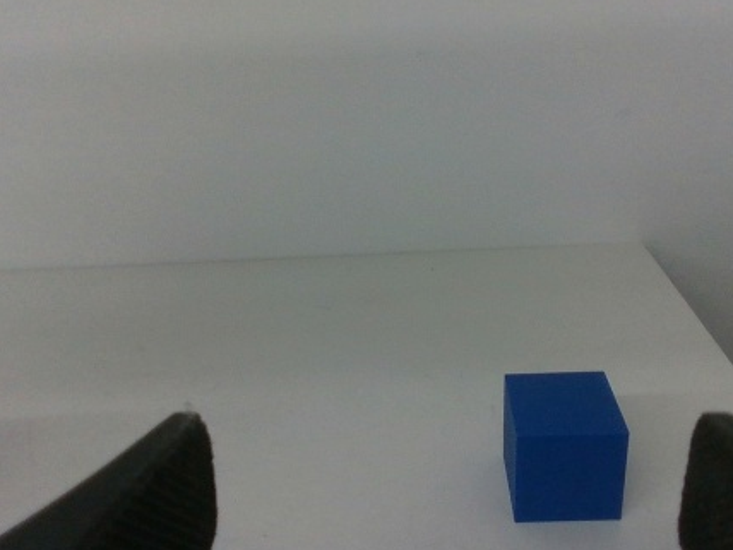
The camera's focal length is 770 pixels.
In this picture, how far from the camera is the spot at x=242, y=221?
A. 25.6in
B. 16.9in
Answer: A. 25.6in
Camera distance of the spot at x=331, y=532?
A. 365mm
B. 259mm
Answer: A. 365mm
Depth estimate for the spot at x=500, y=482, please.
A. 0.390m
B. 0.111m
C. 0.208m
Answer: A. 0.390m
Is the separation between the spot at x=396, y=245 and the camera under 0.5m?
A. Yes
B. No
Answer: B. No
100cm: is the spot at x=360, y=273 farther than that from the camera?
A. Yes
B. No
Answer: B. No
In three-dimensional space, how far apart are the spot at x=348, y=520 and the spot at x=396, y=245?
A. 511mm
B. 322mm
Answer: B. 322mm
